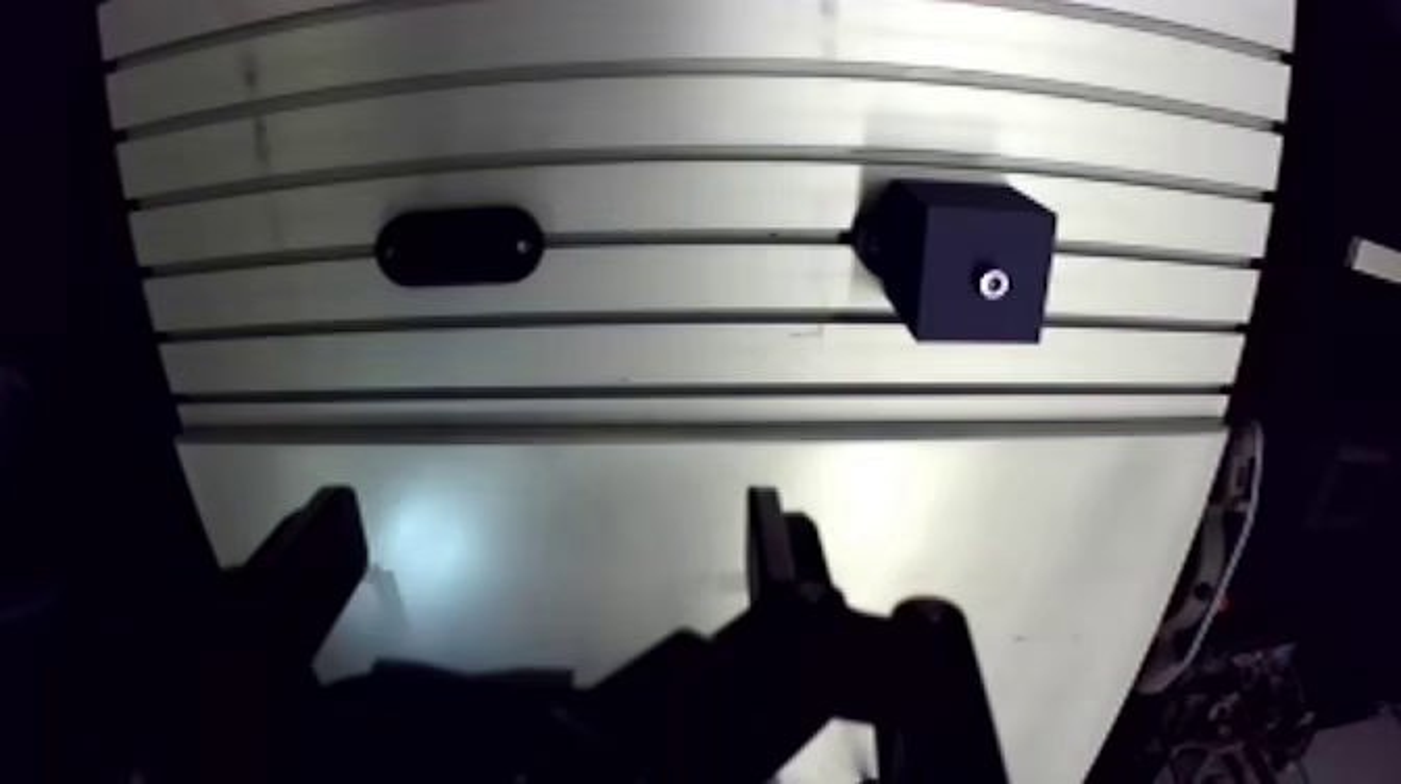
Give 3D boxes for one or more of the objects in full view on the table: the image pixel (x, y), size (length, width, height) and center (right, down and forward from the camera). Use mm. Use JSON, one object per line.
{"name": "black box", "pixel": [953, 261], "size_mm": [97, 78, 75], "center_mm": [140, -78, 426]}
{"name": "black oval plate", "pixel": [497, 245], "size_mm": [99, 42, 18], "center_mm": [-142, -87, 452]}

